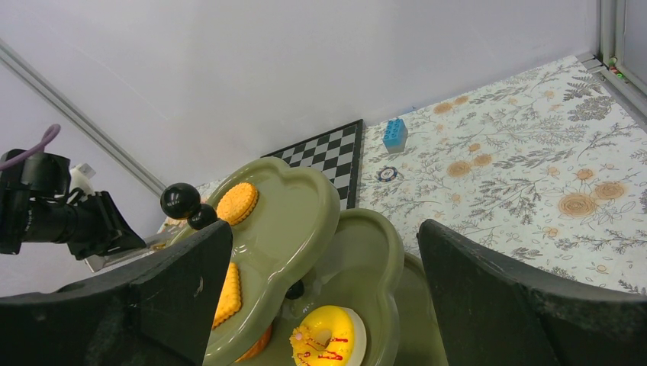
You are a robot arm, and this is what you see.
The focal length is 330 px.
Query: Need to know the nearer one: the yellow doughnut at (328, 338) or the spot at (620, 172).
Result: The yellow doughnut at (328, 338).
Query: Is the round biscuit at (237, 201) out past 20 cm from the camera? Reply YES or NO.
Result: YES.
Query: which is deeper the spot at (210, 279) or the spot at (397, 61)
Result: The spot at (397, 61).
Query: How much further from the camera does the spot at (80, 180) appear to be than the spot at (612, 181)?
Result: 10.8 cm.
